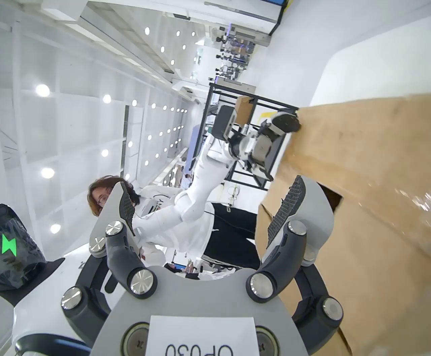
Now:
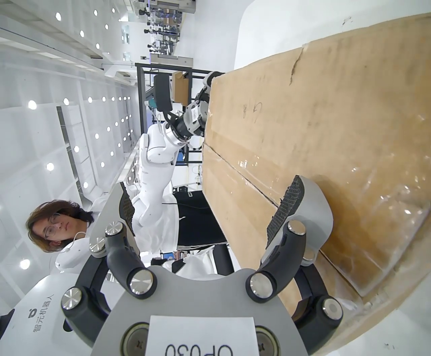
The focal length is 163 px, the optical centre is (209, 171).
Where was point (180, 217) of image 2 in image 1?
[214, 229]
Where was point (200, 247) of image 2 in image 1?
[224, 265]
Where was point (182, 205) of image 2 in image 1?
[218, 218]
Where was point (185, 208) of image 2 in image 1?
[220, 221]
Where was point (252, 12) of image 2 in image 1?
[337, 58]
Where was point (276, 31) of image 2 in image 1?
[362, 78]
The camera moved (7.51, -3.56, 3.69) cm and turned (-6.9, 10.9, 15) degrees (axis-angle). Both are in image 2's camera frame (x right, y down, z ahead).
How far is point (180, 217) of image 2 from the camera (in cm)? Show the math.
In image 1: (214, 229)
Lens distortion: small
With the camera's turn undone = (214, 229) rotated by (6.9, -10.9, -15) degrees = (195, 209)
Parallax in x = 195 - 180 = 15 px
Pixels from centre = 195 - 209 = -14 px
Depth = (focal length × move right - pixels from centre × move ahead) / parallax = (163 × 7.51 - (-14) × 3.69) / 15 = (1224.13 - (-51.66)) / 15 = 1275.79 / 15 = 85.1 cm
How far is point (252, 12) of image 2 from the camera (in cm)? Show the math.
In image 1: (337, 58)
Lens distortion: too large to triangulate
Depth ≈ 42.7 cm
